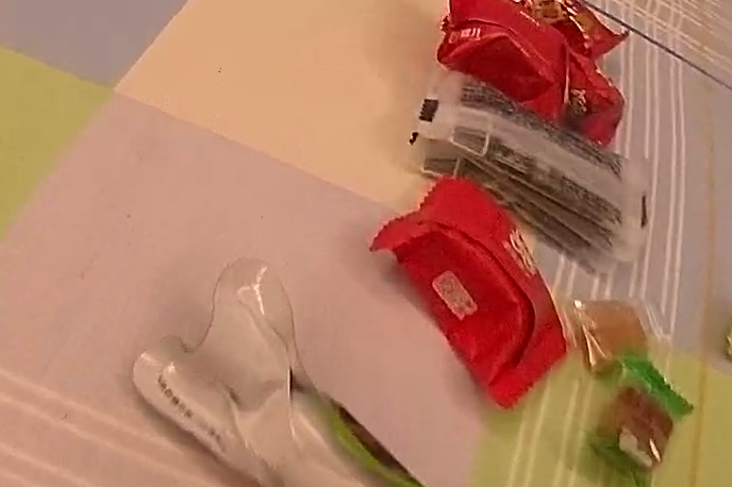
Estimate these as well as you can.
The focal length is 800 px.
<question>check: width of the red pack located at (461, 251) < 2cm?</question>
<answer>No.</answer>
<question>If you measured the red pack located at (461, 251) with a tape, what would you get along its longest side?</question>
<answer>Around 6.2cm.</answer>
